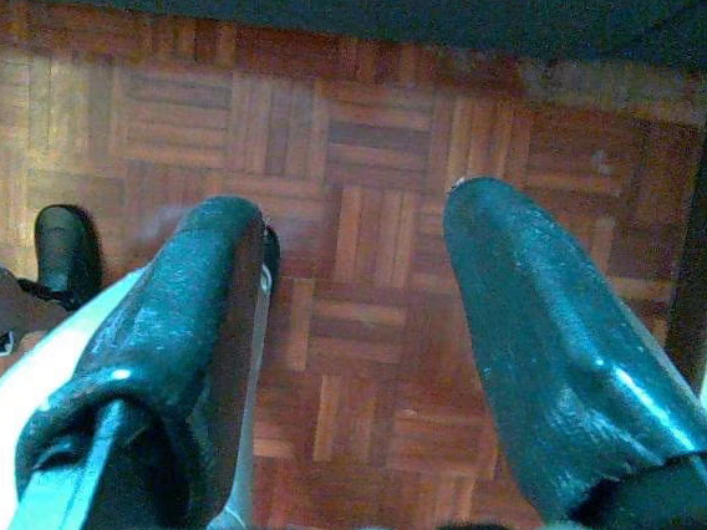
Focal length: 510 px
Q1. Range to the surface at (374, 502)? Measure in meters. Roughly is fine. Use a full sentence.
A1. The surface at (374, 502) appears at a camera distance of 0.77 meters.

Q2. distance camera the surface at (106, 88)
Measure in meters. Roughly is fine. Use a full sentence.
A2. The surface at (106, 88) is at a depth of 0.64 meters.

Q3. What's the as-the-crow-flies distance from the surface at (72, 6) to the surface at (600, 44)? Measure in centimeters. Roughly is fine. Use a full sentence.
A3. The Euclidean distance from the surface at (72, 6) to the surface at (600, 44) measures 65 centimeters.

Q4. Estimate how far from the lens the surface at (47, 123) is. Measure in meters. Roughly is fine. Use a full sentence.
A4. Seen from the camera, the surface at (47, 123) lies at a depth of 0.65 meters.

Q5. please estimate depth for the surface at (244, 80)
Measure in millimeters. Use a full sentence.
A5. The camera is separated from the surface at (244, 80) by 641 millimeters.

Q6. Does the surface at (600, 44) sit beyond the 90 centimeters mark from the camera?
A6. no

